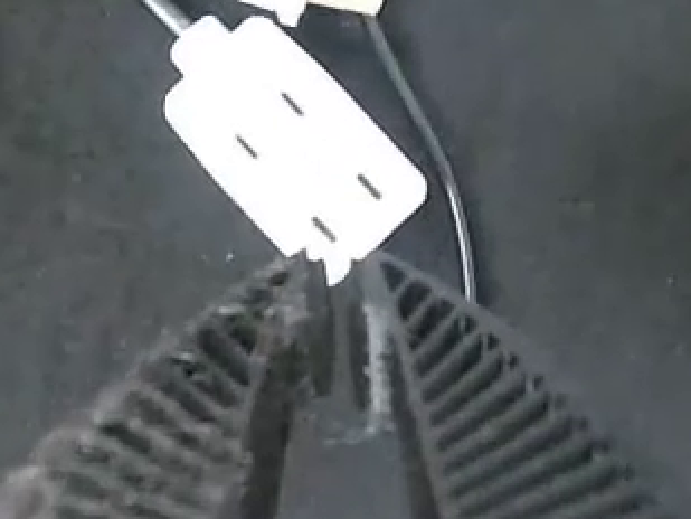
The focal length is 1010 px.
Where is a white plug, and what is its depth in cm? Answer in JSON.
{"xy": [264, 117], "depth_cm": 19.4}
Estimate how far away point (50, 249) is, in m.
0.211
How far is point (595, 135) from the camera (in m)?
0.222
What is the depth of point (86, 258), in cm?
21.1
